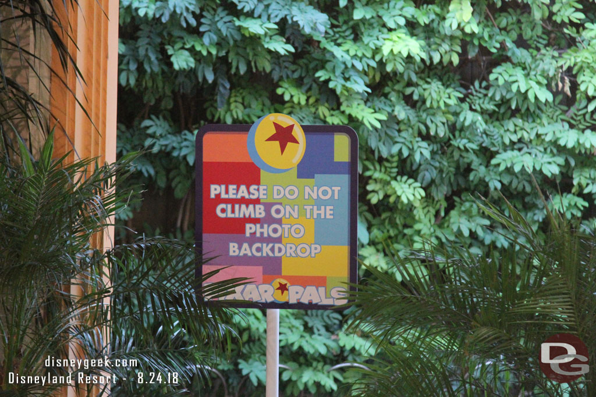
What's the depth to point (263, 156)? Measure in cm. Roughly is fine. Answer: 255
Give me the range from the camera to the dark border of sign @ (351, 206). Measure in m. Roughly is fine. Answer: 2.52
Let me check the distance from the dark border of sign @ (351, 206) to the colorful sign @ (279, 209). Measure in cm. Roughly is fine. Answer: 20
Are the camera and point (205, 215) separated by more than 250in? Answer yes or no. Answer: no
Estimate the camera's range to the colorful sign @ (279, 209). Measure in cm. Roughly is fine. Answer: 254
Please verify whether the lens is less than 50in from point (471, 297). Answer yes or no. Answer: no
